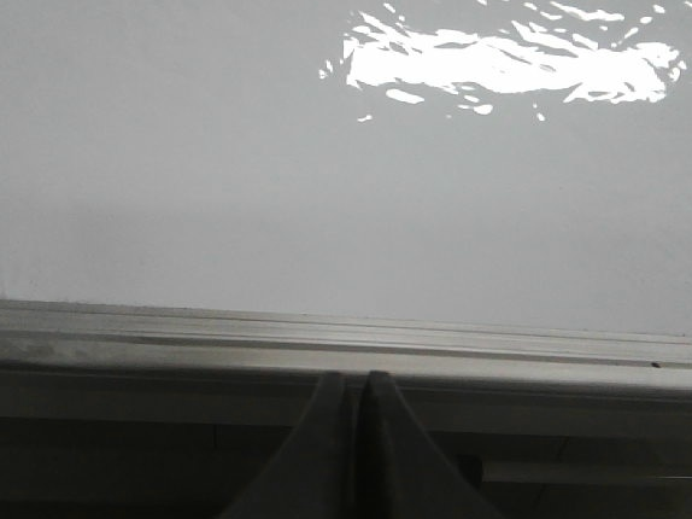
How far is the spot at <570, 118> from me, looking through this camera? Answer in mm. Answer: Somewhere near 206 mm.
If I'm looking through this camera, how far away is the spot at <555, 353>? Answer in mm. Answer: Maybe 191 mm.
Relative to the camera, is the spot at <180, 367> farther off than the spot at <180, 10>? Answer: no
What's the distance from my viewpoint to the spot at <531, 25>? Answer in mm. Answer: Depth: 208 mm.
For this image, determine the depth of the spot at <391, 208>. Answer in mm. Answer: Estimated at 197 mm.
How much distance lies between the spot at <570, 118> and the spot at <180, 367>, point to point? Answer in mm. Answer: Somewhere around 152 mm.
